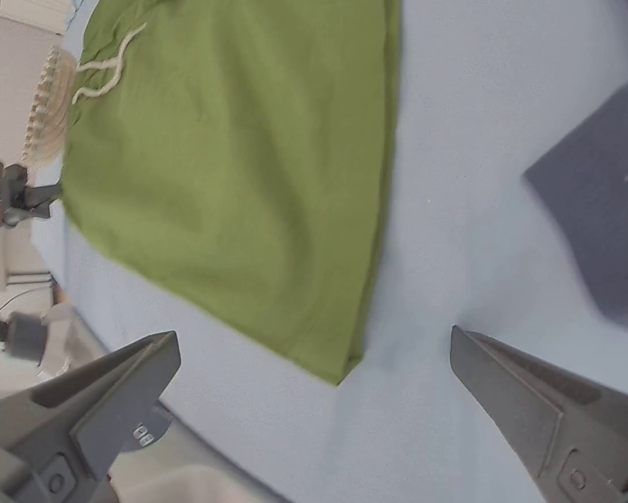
<question>Is pixel (x=352, y=82) less than 26 cm away from where the picture was taken?</question>
<answer>Yes</answer>
<question>Estimate the distance between the camera and pixel (x=316, y=353). I need it in cm. Roughly is fine.</question>
<answer>13 cm</answer>
<question>What distance separates pixel (x=182, y=127) from the camera? I need it in cm. Roughly is fine.</question>
<answer>17 cm</answer>
<question>Estimate, in the real 3D scene, the distance from pixel (x=573, y=236) to pixel (x=531, y=415). I need it in cm. Roughly is fine.</question>
<answer>6 cm</answer>
<question>If I drew a straight line from pixel (x=567, y=187) to pixel (x=182, y=127), how long would it be? I need it in cm. Roughly is fine.</question>
<answer>20 cm</answer>
